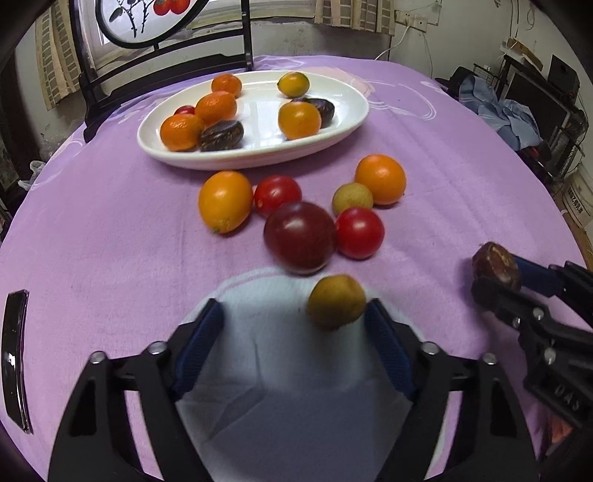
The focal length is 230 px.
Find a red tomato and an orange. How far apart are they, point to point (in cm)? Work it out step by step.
Red tomato: at (361, 231), depth ≈ 12.0 cm
Orange: at (380, 173), depth ≈ 14.1 cm
Difference across the image ≈ 4.7 cm
Depth difference = 14.1 - 12.0 = 2.1 cm
Straight-line distance = sqrt(difference across the image^2 + depth difference^2) = sqrt(4.7^2 + 2.1^2) = 5.1 cm
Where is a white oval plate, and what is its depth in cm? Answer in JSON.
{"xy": [264, 129], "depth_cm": 21.3}
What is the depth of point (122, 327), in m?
0.107
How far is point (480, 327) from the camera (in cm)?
10.6
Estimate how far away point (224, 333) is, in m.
0.111
